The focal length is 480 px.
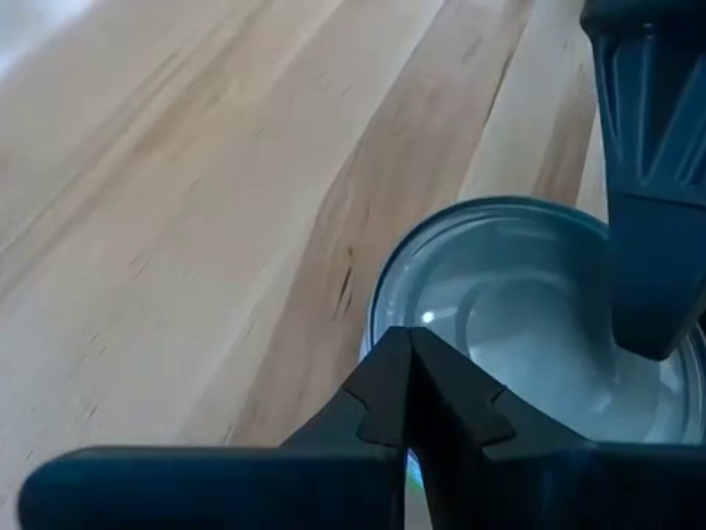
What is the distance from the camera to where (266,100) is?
0.161 m

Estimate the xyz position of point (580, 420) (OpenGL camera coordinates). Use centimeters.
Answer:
(5.3, -3.6, -10.8)

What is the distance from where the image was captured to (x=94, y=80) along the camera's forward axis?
159 millimetres

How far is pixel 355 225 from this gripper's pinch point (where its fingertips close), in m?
0.048

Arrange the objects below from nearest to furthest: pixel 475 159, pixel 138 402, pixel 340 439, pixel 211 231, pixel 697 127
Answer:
pixel 340 439 < pixel 697 127 < pixel 138 402 < pixel 211 231 < pixel 475 159

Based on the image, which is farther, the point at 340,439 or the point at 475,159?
the point at 475,159

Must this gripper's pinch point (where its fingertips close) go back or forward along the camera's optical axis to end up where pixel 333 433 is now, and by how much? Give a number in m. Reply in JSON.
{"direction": "back", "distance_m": 0.049}

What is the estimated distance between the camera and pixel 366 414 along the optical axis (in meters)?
0.065

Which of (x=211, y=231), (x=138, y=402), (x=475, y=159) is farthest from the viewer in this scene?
(x=475, y=159)

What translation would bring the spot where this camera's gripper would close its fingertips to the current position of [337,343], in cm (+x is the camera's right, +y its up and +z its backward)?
(-1.8, -0.1, -1.8)

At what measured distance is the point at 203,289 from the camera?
5.13 inches

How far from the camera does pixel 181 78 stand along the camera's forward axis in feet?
0.534

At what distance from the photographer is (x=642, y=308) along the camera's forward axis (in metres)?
0.103

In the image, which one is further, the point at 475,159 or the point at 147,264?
the point at 475,159

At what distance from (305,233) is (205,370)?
0.047 metres

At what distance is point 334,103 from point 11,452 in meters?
0.133

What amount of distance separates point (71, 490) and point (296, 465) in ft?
0.056

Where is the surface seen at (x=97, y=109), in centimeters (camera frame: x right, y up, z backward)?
(-8.1, 5.0, -15.4)

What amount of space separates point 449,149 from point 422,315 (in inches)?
2.74

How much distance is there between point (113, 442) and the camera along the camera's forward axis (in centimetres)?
11.2

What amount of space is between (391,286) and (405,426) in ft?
0.178

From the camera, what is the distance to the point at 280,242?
13.8cm

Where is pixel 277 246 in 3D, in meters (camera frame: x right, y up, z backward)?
(-0.022, 0.005, -0.138)

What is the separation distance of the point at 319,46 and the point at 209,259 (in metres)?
0.093

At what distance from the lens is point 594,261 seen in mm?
120

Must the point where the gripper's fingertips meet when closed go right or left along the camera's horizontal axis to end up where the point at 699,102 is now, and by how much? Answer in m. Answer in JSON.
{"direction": "right", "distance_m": 0.054}

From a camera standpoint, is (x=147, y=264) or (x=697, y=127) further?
(x=147, y=264)
